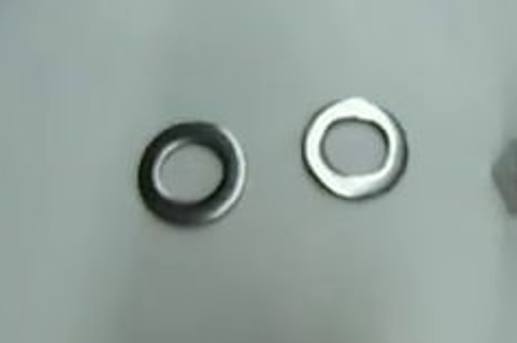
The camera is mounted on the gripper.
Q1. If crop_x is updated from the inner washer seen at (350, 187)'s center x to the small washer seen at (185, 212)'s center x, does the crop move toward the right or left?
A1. Left.

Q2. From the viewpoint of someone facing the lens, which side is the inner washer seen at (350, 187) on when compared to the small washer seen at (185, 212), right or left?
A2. Left.

